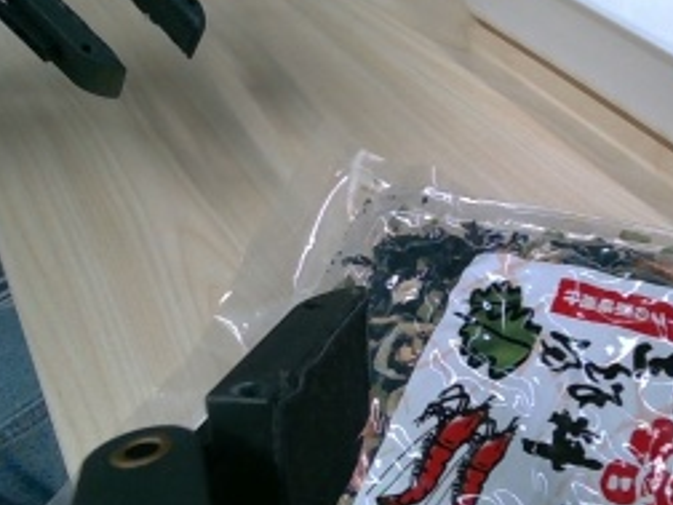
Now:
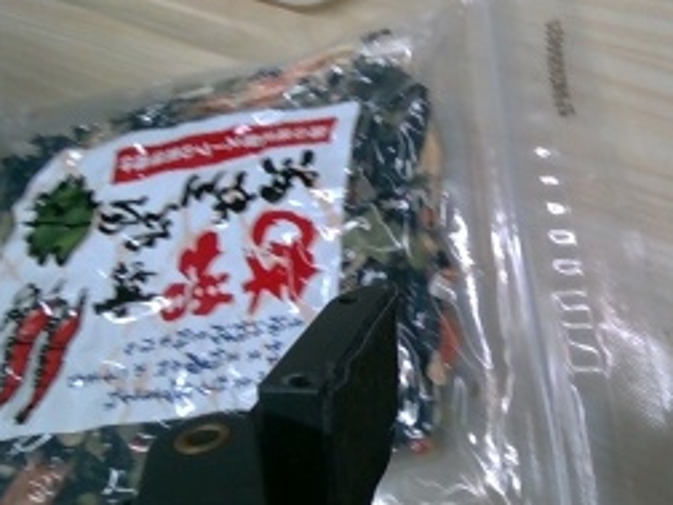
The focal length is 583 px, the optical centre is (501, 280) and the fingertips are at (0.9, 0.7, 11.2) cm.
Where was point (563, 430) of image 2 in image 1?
out of view
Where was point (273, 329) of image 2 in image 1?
out of view
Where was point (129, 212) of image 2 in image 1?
[569, 351]
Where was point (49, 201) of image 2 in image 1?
[486, 302]
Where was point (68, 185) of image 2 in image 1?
[502, 291]
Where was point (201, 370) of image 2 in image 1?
out of view
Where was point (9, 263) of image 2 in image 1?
[439, 350]
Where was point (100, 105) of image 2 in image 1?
[536, 215]
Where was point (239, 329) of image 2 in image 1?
out of view
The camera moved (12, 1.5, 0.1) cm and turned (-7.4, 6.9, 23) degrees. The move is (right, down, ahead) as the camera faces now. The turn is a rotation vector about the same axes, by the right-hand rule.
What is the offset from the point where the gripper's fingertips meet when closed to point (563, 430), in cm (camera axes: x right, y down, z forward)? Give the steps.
Same point in image 1: out of view, so can't triangulate
Depth ~ 14.1 cm
Right of the camera = (x - centre x) * depth / focal length = (563 - 501) * 14.1 / 583 = 1.5 cm
Down from the camera = (y - centre y) * depth / focal length = (430 - 280) * 14.1 / 583 = 3.6 cm
From the fingertips = (right, down, depth) - fingertips = (1.5, 3.6, 14.1) - (0.9, 0.7, 11.2) = (0.6, 2.9, 2.9) cm
Is that point where the fingertips would close? no
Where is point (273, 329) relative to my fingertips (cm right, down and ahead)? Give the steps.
Same point in image 1: out of view, so can't triangulate
Depth ~ 15.3 cm
Right of the camera = (x - centre x) * depth / focal length = (273 - 501) * 15.3 / 583 = -6.0 cm
Down from the camera = (y - centre y) * depth / focal length = (329 - 280) * 15.3 / 583 = 1.3 cm
From the fingertips = (right, down, depth) - fingertips = (-6.0, 1.3, 15.3) - (0.9, 0.7, 11.2) = (-6.9, 0.6, 4.1) cm
Is that point where the fingertips would close? no
